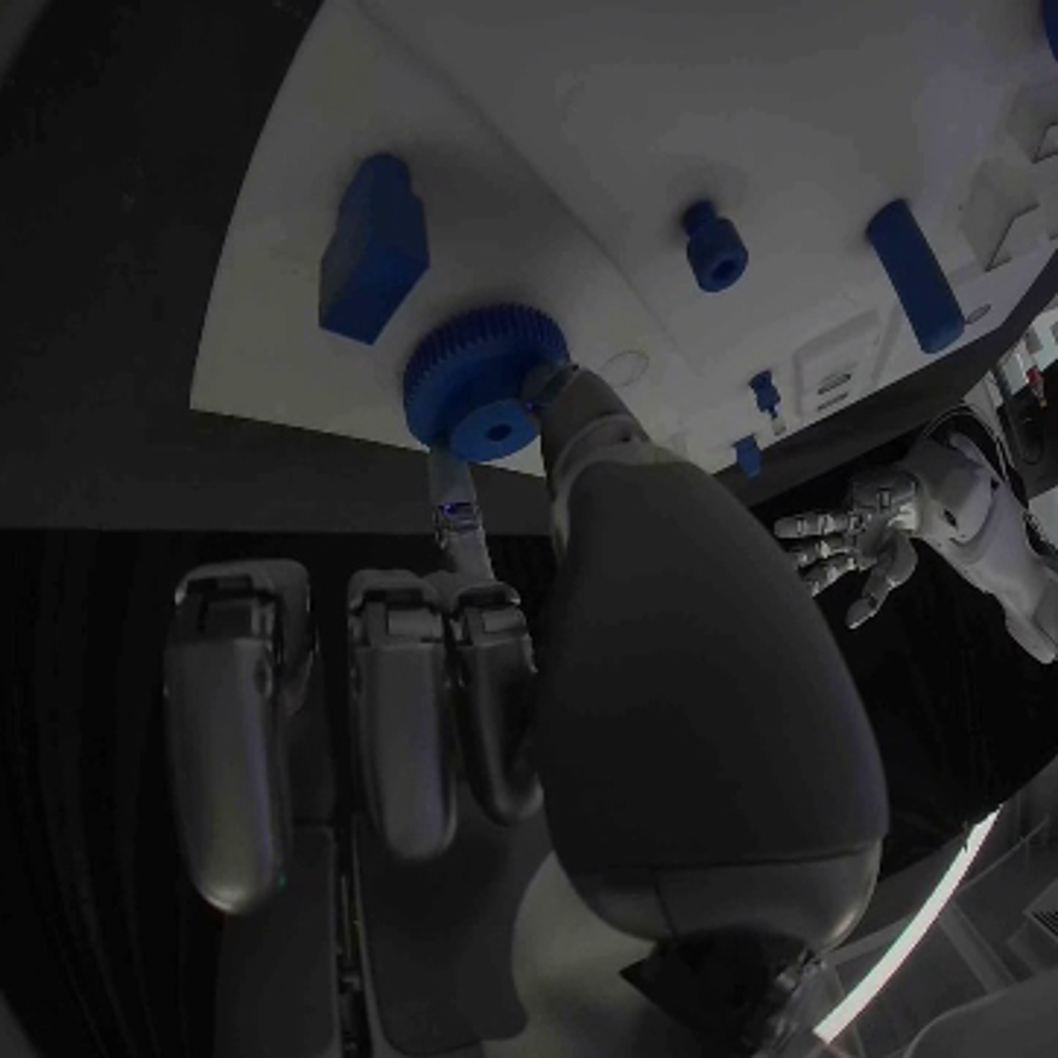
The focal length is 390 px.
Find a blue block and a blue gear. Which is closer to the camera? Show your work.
Blue block: at (378, 252), depth ≈ 5.7 cm
Blue gear: at (460, 387), depth ≈ 12.3 cm
Depths: 5.7 < 12.3
Answer: blue block
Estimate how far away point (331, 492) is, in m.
0.20
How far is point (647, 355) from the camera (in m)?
0.16
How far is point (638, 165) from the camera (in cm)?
6.7
